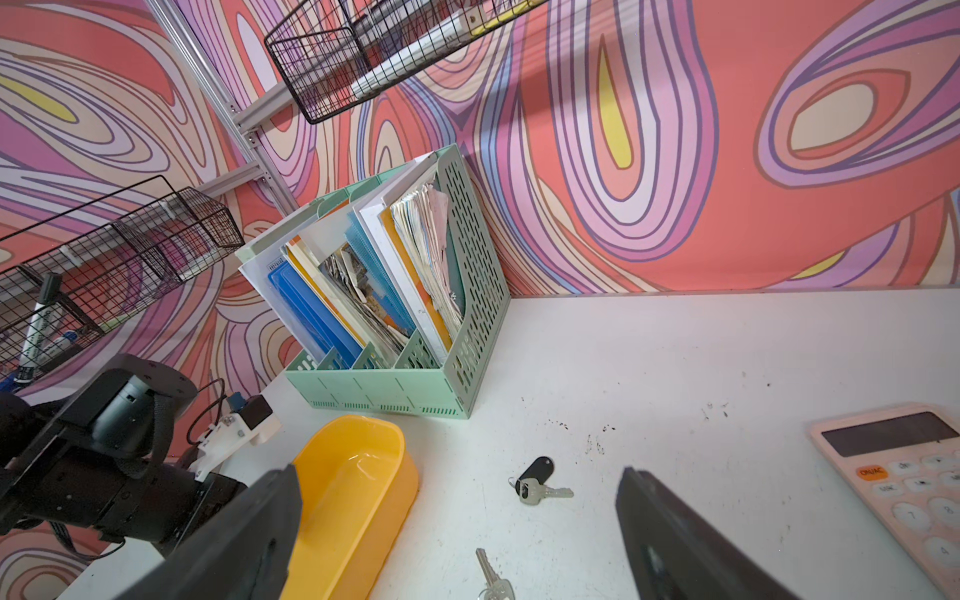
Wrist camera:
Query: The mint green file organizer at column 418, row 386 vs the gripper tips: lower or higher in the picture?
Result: higher
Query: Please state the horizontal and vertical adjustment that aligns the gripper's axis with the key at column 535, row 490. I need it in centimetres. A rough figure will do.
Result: 7 centimetres right / 23 centimetres down
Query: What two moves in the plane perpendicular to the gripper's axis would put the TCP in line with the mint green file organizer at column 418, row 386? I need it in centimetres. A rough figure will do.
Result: 7 centimetres left / 22 centimetres down
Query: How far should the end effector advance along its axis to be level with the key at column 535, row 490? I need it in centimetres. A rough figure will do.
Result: 17 centimetres
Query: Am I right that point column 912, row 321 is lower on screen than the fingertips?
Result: no
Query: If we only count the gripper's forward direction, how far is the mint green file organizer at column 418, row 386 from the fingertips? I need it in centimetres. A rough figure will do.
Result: 30 centimetres
